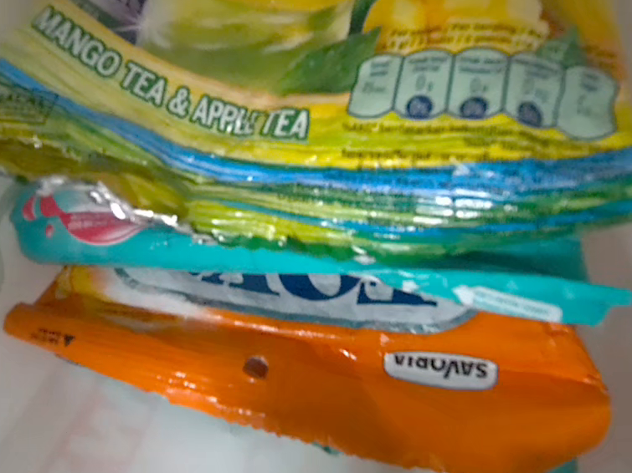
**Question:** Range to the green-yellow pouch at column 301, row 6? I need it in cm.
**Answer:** approx. 11.7 cm

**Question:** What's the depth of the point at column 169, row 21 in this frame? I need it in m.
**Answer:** approx. 0.124 m

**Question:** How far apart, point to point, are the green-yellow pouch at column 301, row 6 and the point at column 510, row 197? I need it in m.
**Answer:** approx. 0.058 m

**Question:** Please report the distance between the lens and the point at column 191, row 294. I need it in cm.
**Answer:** approx. 13.9 cm

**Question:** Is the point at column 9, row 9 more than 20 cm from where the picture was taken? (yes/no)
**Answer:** no

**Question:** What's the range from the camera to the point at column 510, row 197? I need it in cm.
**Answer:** approx. 9.6 cm

